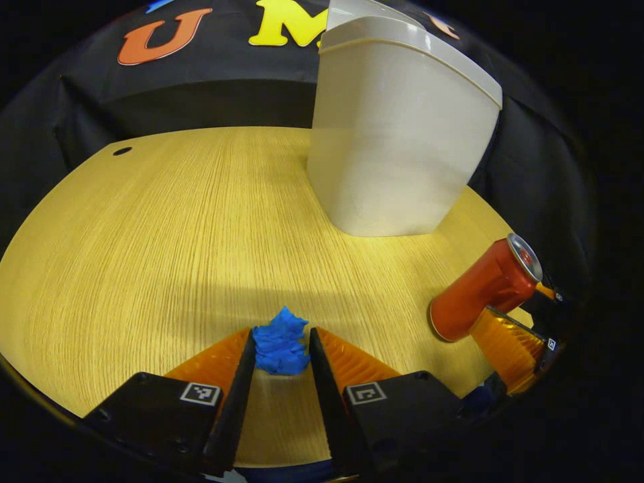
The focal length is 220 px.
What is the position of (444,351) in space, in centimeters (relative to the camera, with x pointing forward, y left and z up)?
(14.1, -11.2, -10.4)

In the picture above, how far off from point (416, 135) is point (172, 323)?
9.58 inches

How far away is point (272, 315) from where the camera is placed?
0.14m

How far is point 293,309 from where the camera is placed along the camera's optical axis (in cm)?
14.7

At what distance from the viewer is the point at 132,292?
0.12m

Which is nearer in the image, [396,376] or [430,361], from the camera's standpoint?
[396,376]

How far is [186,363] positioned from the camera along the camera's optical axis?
0.07m

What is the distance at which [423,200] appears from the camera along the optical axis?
20.2 centimetres

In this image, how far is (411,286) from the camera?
0.19 meters

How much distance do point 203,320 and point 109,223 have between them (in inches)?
7.46

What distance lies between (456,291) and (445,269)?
3.44 inches

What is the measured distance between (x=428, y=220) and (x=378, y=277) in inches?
4.31

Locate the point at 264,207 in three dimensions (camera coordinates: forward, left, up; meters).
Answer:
(0.235, 0.064, 0.044)

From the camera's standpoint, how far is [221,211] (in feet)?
0.71

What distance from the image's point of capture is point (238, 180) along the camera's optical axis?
269 millimetres

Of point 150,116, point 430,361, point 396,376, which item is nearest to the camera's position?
point 396,376

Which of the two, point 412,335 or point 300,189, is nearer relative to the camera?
point 412,335

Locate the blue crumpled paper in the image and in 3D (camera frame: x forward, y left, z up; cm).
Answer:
(280, 342), at (11.4, 2.3, -6.9)
